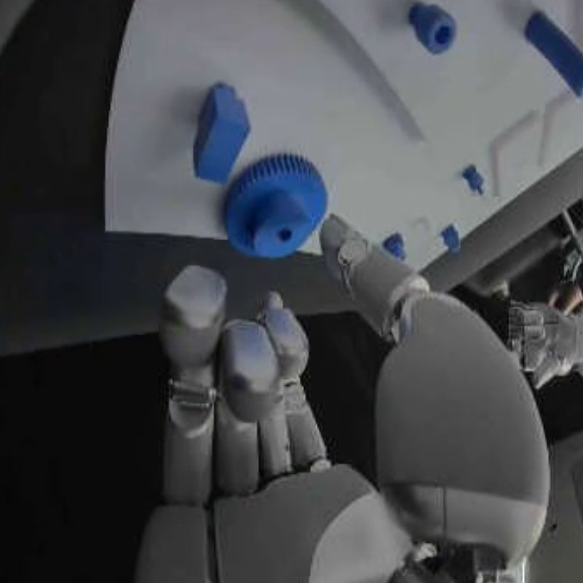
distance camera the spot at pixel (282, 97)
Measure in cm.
About 9.1 centimeters.

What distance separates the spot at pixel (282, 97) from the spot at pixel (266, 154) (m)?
About 0.026 meters.

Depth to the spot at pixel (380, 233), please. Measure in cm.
About 21.1 centimeters.

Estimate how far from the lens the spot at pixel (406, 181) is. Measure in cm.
About 15.9 centimeters.

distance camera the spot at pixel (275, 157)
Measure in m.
About 0.114 meters.

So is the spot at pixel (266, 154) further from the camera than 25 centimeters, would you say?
No.

